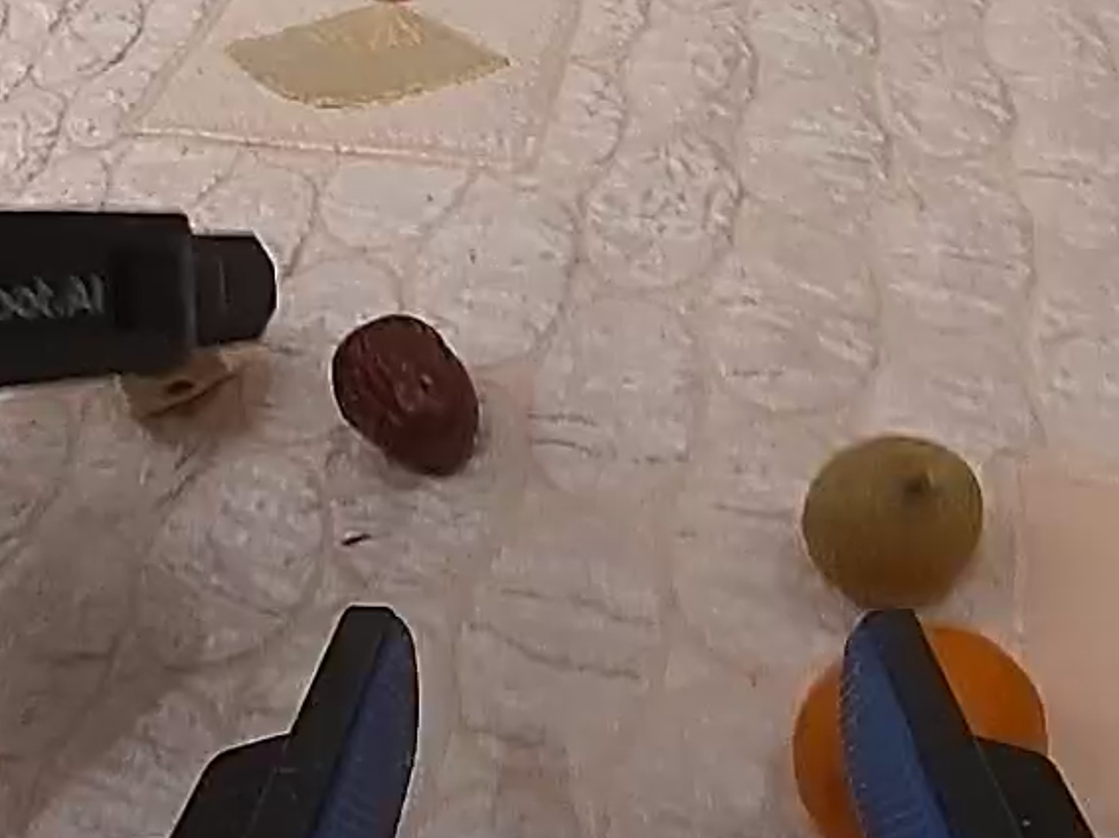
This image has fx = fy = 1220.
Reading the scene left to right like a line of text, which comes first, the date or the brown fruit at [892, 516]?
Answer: The date
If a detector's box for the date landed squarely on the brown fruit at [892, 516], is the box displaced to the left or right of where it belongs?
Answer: Right
